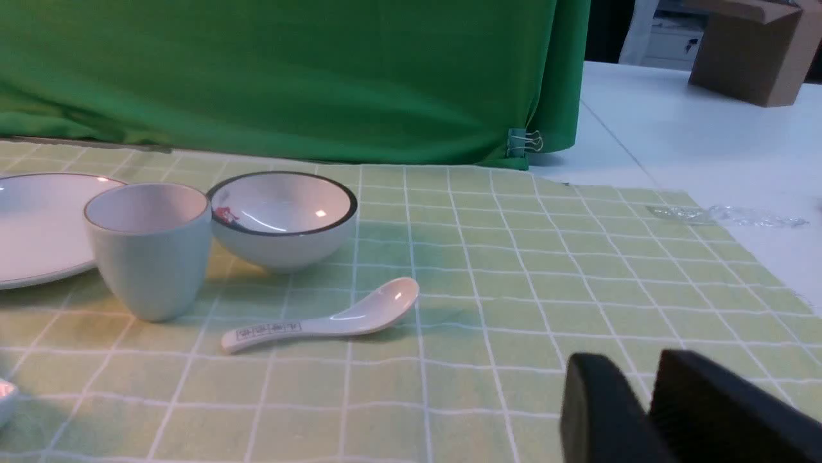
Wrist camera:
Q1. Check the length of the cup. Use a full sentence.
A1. The actual length of the cup is close to 87 mm.

